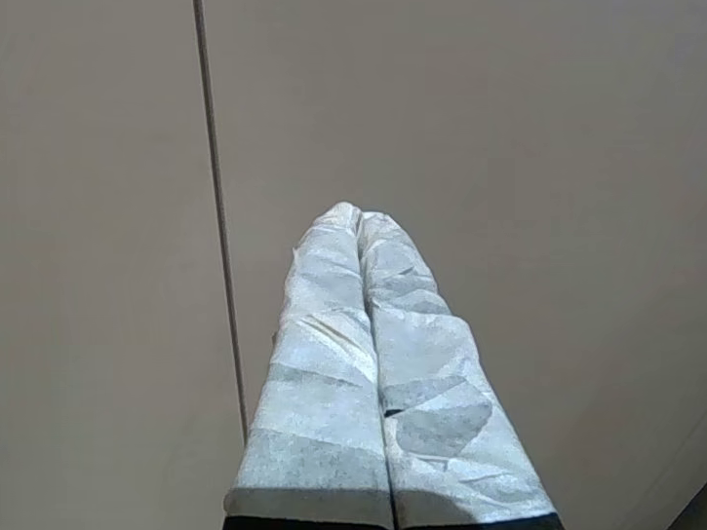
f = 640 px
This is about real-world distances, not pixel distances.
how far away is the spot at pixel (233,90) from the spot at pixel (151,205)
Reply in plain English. roughly 0.101 m
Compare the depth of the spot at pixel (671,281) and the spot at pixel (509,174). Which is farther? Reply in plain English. The spot at pixel (671,281) is more distant.
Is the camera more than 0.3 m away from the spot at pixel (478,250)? yep
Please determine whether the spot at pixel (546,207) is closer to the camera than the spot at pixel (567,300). yep
